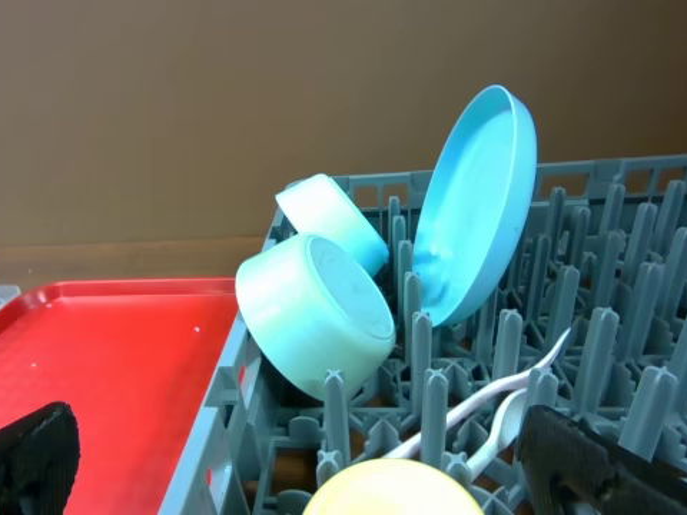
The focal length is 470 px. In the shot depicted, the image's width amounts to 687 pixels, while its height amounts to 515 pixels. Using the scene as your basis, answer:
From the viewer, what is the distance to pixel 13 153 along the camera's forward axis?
59.8 centimetres

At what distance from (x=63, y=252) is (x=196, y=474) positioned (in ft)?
1.888

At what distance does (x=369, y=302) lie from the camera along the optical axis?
31.1 centimetres

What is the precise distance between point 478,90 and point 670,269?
11.29 inches

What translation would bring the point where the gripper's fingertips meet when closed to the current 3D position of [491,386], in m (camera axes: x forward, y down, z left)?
(0.195, 0.044, -0.098)

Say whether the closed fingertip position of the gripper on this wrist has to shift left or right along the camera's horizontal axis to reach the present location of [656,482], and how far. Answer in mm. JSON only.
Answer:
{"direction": "right", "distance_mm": 52}

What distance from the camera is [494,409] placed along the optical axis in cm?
29.7

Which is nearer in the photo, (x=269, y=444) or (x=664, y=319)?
(x=269, y=444)

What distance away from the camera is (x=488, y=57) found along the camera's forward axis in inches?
21.55

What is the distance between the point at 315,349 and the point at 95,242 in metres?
0.529

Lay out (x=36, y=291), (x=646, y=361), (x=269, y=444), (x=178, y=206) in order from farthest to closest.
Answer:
(x=178, y=206) → (x=36, y=291) → (x=646, y=361) → (x=269, y=444)

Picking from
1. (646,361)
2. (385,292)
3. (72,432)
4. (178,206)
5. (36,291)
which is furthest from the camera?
(178,206)

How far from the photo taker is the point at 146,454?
1.007ft

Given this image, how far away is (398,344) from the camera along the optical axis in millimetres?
395

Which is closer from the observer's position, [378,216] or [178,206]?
[378,216]

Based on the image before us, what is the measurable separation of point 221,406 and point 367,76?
0.447 meters

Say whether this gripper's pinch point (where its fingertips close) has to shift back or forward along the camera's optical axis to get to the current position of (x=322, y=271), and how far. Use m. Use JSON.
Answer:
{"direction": "forward", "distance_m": 0.191}

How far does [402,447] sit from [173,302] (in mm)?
307

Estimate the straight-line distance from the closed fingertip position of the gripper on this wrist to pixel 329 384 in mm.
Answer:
149

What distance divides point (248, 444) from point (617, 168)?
47.2 centimetres

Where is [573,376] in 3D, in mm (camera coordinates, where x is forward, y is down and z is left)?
(351, 86, -164)

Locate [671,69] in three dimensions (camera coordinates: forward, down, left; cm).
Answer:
(55.4, -21.1, -36.6)

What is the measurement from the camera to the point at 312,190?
0.384m

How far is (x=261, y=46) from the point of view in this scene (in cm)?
54.1

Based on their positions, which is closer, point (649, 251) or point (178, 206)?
point (649, 251)

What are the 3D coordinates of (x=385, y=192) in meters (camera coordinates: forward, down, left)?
(0.529, -0.073, -0.046)

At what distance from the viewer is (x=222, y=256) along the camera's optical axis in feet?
1.926
